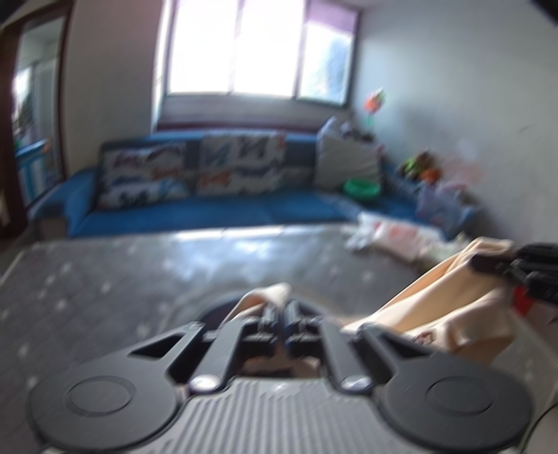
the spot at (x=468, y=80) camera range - 1.25 m.
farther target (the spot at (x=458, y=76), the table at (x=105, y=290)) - The spot at (x=458, y=76).
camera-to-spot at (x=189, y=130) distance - 1.90 m.
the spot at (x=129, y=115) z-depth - 1.51 m.
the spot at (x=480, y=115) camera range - 1.26 m.
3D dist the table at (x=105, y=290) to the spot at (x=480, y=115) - 2.20 m.
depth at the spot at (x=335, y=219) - 1.54 m.
